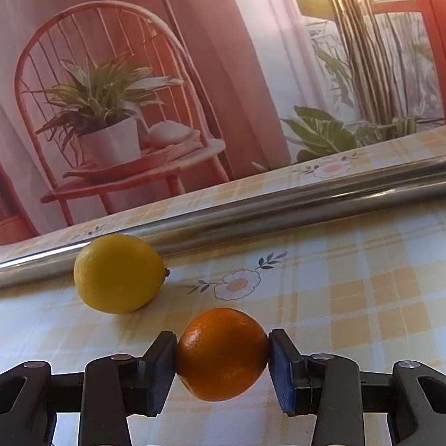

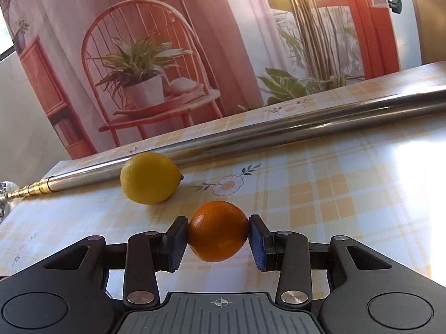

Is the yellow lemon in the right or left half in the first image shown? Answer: Left.
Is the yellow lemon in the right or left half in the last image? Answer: Left.
